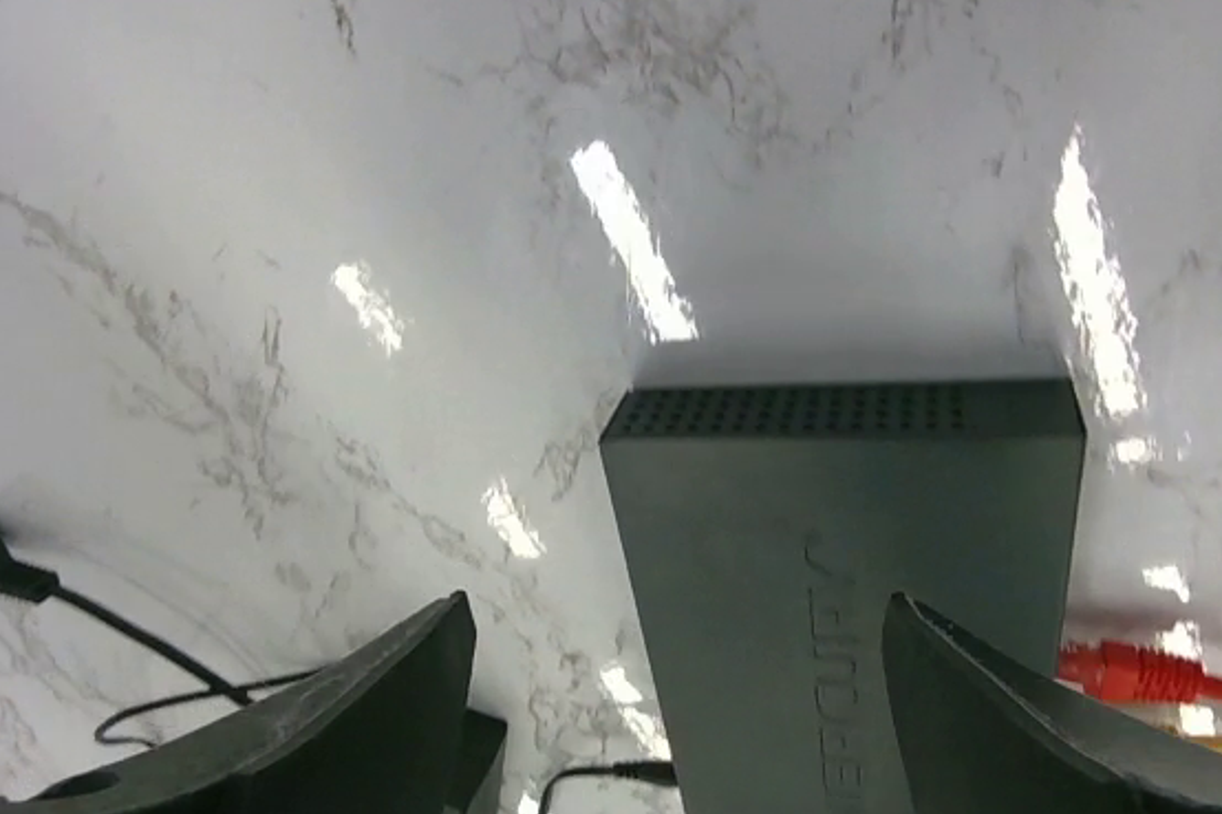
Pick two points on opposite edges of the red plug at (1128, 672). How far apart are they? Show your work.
Real span ≈ 3.2 cm
Opposite edges: (1062, 672), (1203, 672)
Span in the image = 1203 − 1062 = 141 px
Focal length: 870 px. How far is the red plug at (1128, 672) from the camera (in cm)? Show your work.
Distance = focal length × real span / span in the image = 870 × 3.2 / 141 = 19.7 cm
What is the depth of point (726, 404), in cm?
19.5
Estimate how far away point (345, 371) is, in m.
0.228
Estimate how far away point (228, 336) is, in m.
0.231
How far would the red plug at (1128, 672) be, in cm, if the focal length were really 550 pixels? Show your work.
Distance = focal length × real span / span in the image = 550 × 3.2 / 141 = 12.5 cm
